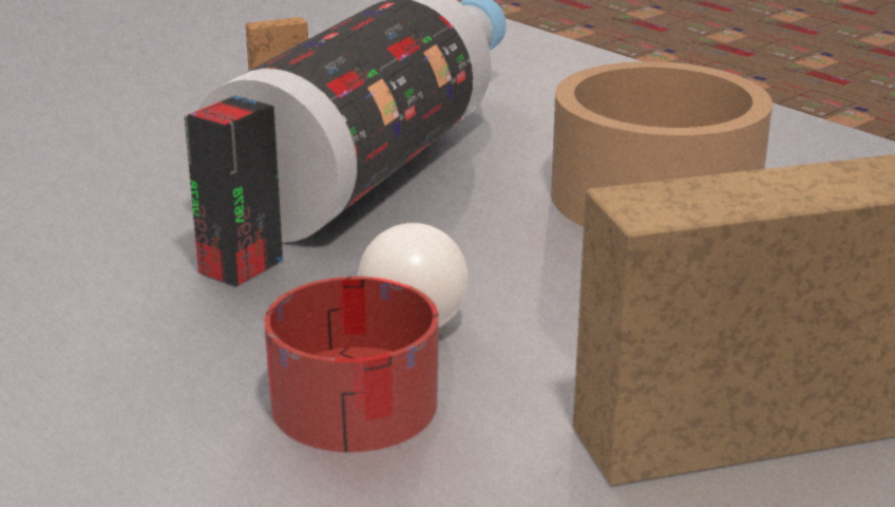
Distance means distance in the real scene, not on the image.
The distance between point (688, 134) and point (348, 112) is 136 mm.
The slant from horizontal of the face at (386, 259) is 48°.
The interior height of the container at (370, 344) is 27 mm.
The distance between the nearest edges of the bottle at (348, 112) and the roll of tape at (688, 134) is 50 mm.
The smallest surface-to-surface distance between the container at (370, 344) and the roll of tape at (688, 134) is 134 mm.
